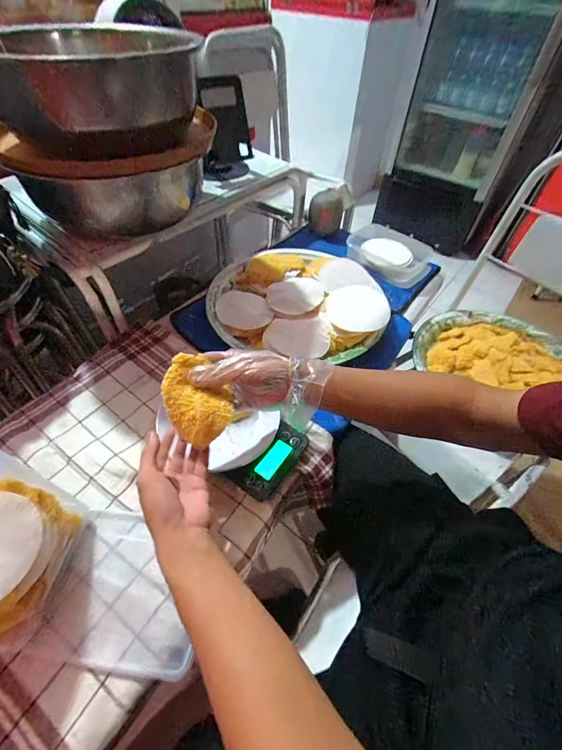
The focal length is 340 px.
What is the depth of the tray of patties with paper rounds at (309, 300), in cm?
73.4
